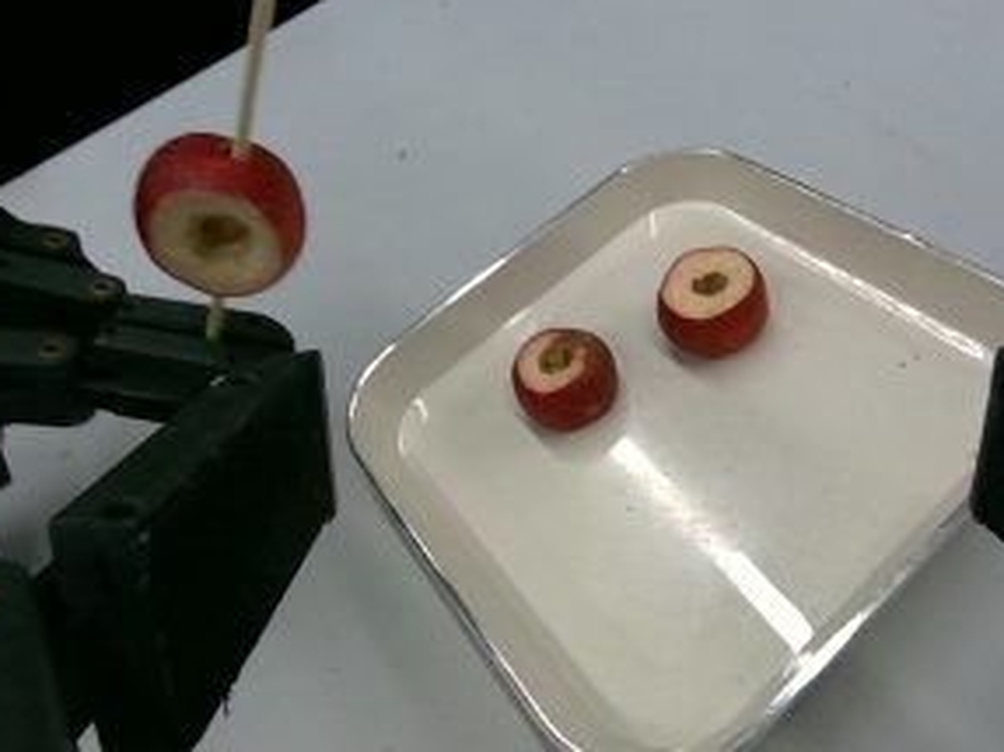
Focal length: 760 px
[request] What's the distance to the white tray from the camera position? Give it in centimeters. Round it.
[reply] I'd estimate 18 centimeters.
[request] I need the width of the fruit side-on at [222, 208]. Give it in centimeters. Round it.
[reply] It's about 3 centimeters across.
[request] How far does the fruit side-on at [222, 208] lie from the point of view of this shot? Give it in centimeters. Round it.
[reply] Its depth is about 14 centimeters.
